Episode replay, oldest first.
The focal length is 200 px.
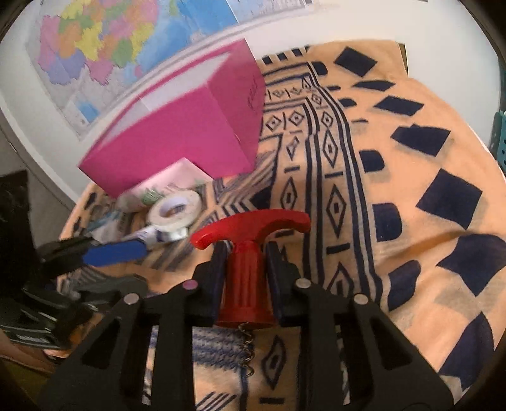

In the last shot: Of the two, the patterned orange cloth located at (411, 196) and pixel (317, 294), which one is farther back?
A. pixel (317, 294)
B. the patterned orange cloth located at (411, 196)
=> B
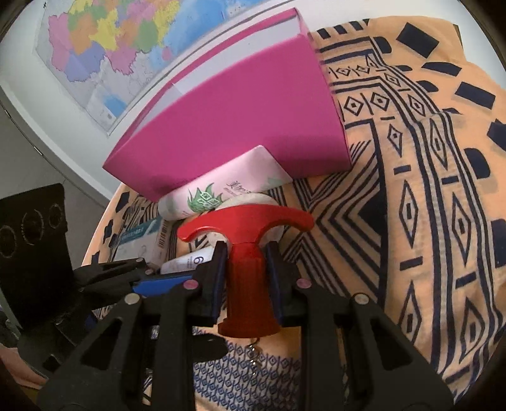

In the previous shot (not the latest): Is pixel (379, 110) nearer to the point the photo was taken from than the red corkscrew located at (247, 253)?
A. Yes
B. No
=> B
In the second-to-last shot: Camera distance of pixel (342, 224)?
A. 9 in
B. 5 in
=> B
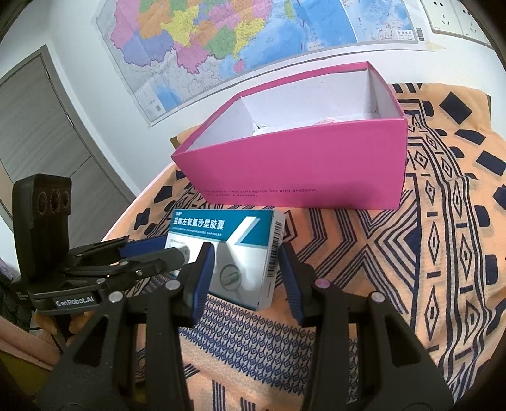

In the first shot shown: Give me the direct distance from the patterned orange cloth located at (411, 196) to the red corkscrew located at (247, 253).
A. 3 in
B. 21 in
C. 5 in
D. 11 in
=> C
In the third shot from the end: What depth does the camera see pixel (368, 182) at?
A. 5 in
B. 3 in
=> A
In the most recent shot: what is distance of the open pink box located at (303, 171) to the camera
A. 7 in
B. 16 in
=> A
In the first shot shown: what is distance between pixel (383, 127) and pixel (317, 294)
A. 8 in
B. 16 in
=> A
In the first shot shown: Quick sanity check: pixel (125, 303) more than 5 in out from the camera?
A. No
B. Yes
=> A
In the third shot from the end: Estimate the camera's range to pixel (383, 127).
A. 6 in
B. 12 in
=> A
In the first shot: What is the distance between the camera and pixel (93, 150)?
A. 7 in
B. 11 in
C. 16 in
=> B
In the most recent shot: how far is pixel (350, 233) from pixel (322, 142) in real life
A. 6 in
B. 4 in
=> B
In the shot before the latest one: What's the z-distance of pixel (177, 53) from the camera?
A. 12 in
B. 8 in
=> A
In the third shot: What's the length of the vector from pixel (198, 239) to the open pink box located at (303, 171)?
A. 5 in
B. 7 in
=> A
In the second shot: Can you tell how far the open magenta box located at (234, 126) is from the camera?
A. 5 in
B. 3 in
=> A
